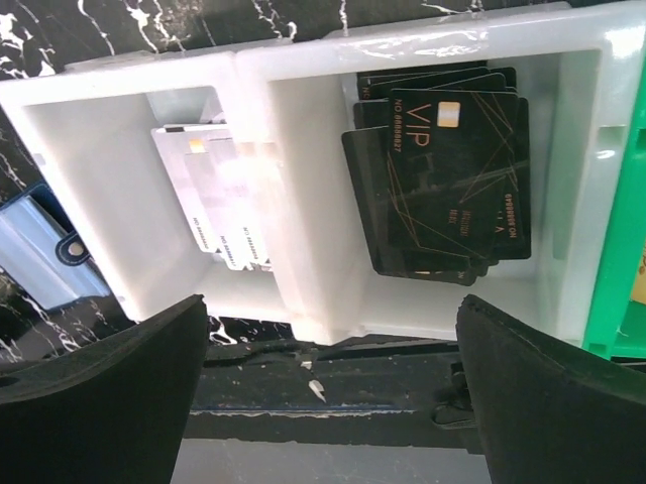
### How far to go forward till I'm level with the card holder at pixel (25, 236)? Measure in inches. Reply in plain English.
Projected onto the approach axis, the distance from the fingertips to the card holder at pixel (25, 236) comes to 6.5 inches.

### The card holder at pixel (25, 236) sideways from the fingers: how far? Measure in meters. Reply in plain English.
With respect to the gripper tips, the lateral displacement of the card holder at pixel (25, 236) is 0.260 meters left.

